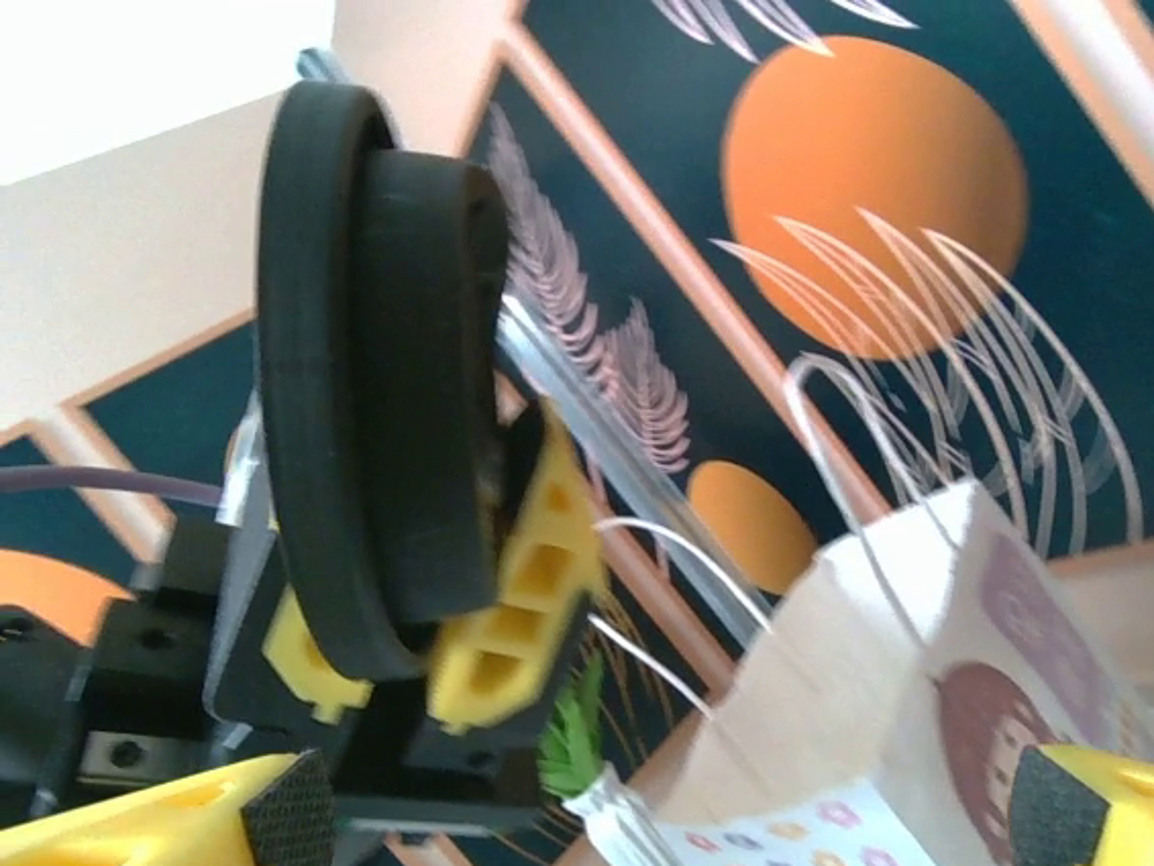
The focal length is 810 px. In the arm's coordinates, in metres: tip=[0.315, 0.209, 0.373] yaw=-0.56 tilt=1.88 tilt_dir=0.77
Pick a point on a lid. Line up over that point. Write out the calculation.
Lid: at (378, 388)
Going straight down, the gripper lands at: (669, 794)
Offset right in the image ≈ 0.001 m
Offset up in the image ≈ 0.006 m
Image right, in the arm's axes = (cos(yaw), sin(yaw)) = (cos(-0.56), sin(-0.56)) = (0.847, -0.531)
Image up, in the arm's axes = (-sin(yaw), cos(yaw)) = (0.531, 0.847)
Move = offset right · image right + offset up · image up = 0.001 · (0.847, -0.531) + 0.006 · (0.531, 0.847) = (0.004, 0.005) m
New position = tip + move = (0.315, 0.209) + (0.004, 0.005) = (0.319, 0.214) m
Length of the move = √(0.004² + 0.005²) = 0.006 m
Lined up to begin with (within 0.02 m)? 0.006 < 0.02, so yes
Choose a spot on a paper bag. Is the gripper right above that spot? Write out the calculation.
Paper bag: at (959, 754)
Going straight down, the gripper lands at: (669, 794)
Offset right in the image ≈ 0.038 m
Offset up in the image ≈ 0.182 m
Image right, in the arm's axes = (cos(yaw), sin(yaw)) = (cos(-0.56), sin(-0.56)) = (0.847, -0.531)
Image up, in the arm's axes = (-sin(yaw), cos(yaw)) = (0.531, 0.847)
Move = offset right · image right + offset up · image up = 0.038 · (0.847, -0.531) + 0.182 · (0.531, 0.847) = (0.129, 0.134) m
New position = tip + move = (0.315, 0.209) + (0.129, 0.134) = (0.444, 0.343) m
Length of the move = √(0.129² + 0.134²) = 0.186 m
Lined up (within 0.02 m)? 0.186 ≥ 0.02, so no
